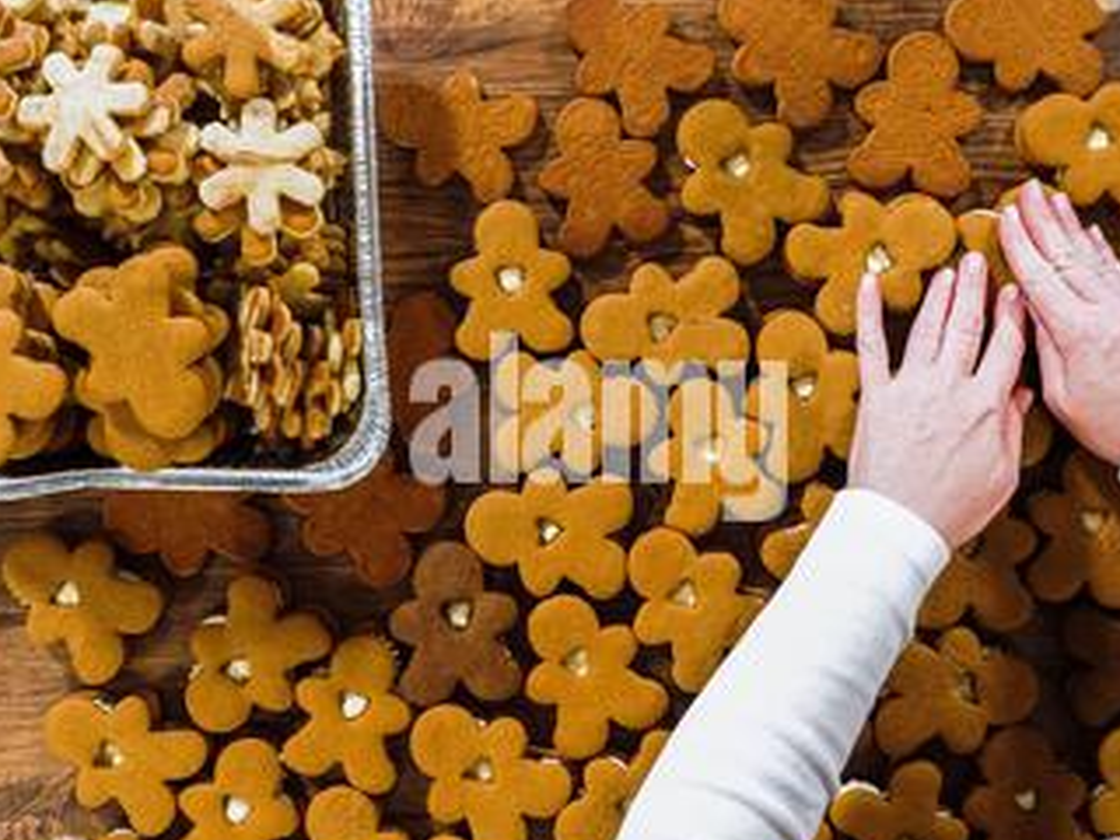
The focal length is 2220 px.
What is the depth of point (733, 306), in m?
1.213
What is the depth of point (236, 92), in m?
1.058
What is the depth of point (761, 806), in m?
1.063
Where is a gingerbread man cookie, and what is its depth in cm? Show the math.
Location: (743, 180)
Edges: (691, 110), (778, 225)
Apparent span = sqrt((778 - 691)**2 + (225 - 110)**2) = 144 px
True span ~ 7.8 cm
Depth = focal length * true span / apparent span = 2220 * 7.8 / 144 = 120.2 cm
